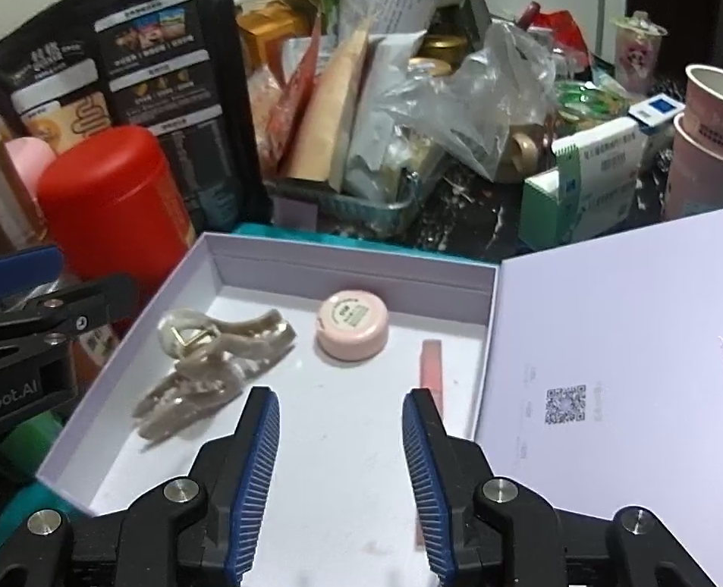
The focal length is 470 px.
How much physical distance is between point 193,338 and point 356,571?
16.8cm

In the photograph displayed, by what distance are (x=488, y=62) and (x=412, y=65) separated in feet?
0.240

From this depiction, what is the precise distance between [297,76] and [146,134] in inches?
6.25

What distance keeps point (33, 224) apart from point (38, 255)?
0.332ft

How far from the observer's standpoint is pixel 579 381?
7.65 inches

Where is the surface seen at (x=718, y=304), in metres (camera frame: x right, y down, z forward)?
(0.169, 0.007, 0.174)

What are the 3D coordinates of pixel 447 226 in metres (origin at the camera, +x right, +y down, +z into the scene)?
(0.082, -0.063, 0.432)

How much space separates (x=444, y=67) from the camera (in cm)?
43.8

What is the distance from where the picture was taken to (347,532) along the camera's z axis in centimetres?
23.5

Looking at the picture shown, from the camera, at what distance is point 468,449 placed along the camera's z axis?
3.67 inches

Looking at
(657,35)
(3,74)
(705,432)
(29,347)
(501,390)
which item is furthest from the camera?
(657,35)

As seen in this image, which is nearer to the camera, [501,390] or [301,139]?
[501,390]

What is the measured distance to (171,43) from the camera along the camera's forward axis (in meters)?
0.315

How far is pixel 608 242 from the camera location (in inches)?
9.59

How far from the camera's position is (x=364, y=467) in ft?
0.861

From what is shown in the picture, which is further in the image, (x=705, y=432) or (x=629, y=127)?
(x=629, y=127)

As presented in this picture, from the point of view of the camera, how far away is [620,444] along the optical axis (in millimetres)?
162

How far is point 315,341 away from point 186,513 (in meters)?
0.262

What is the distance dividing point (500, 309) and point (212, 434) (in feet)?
0.646

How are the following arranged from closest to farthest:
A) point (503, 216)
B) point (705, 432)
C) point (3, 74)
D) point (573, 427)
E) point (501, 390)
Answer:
point (705, 432) → point (573, 427) → point (501, 390) → point (3, 74) → point (503, 216)

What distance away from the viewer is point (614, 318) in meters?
0.207

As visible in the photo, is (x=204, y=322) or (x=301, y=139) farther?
(x=301, y=139)

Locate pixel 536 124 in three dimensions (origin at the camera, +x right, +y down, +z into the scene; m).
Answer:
(0.169, -0.160, 0.404)
